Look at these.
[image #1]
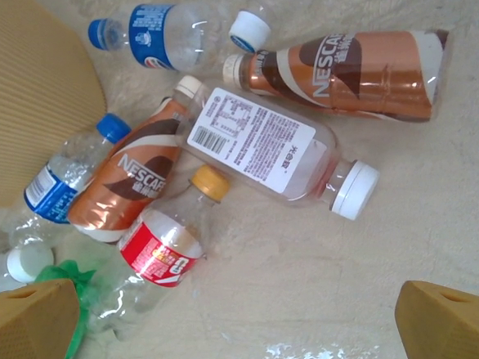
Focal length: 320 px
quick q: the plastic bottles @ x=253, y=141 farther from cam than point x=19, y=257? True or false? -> False
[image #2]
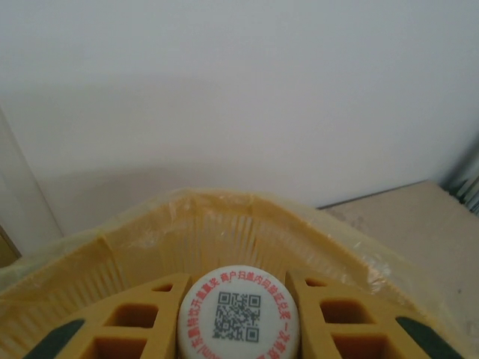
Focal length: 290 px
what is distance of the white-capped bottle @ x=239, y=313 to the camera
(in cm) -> The distance between the lens and the white-capped bottle @ x=239, y=313 is 6.8 cm.
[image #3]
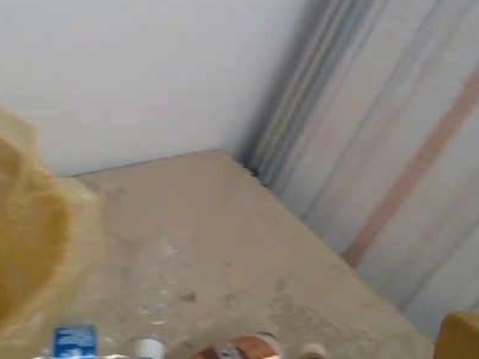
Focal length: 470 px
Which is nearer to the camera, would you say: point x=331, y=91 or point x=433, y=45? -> Comparing point x=331, y=91 and point x=433, y=45, the smaller distance from the camera belongs to point x=433, y=45.
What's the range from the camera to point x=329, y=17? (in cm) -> From the viewpoint of this photo, point x=329, y=17 is 84.9 cm away.
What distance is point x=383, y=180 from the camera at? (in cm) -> The camera's distance to point x=383, y=180 comes out to 84.0 cm.
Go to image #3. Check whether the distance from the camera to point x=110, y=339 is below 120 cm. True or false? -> True
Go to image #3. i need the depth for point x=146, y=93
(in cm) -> The distance between the lens and point x=146, y=93 is 74.0 cm.
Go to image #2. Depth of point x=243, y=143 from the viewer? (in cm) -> The z-distance from the camera to point x=243, y=143 is 45.8 cm.
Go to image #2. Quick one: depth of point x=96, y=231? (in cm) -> Point x=96, y=231 lies at roughly 18.9 cm from the camera.
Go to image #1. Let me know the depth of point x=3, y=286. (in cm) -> The camera is separated from point x=3, y=286 by 32.1 cm.
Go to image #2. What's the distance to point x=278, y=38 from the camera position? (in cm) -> The depth at point x=278, y=38 is 36.4 cm.
